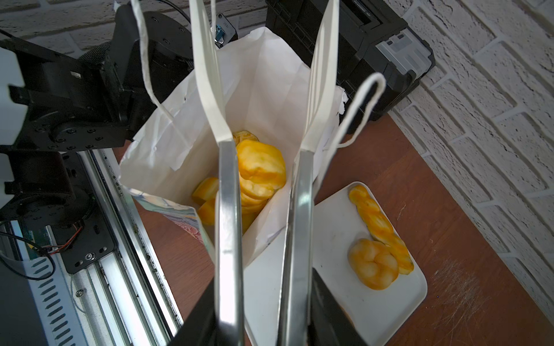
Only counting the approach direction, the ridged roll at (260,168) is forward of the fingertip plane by 135 mm.
